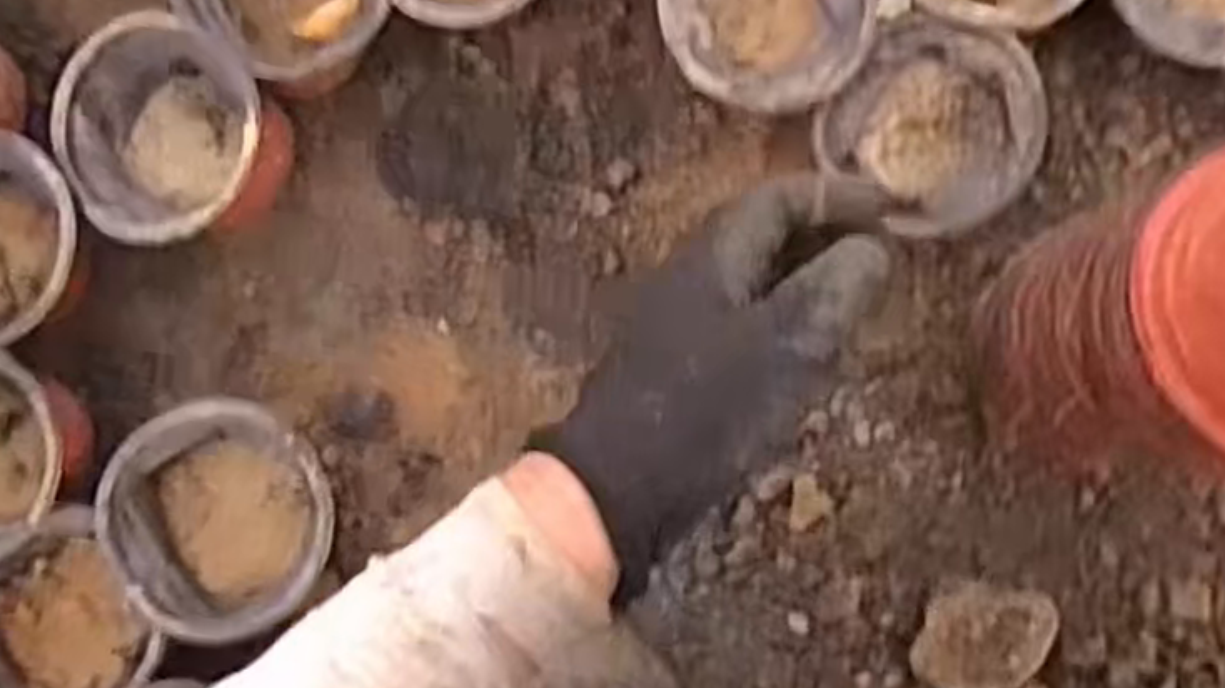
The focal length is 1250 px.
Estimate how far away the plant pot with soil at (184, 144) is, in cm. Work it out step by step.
Edges: (48, 133), (291, 133)
True size ≈ 11.4 cm
Size in pixels = 291 − 48 = 243 px
Distance from the camera = focal length × true size ÷ size in pixels = 1250 × 11.4 ÷ 243 = 58.6 cm
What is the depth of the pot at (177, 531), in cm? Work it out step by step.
Edges: (214, 399), (214, 650)
True size ≈ 11.5 cm
Size in pixels = 650 − 399 = 251 px
Distance from the camera = focal length × true size ÷ size in pixels = 1250 × 11.5 ÷ 251 = 57.3 cm
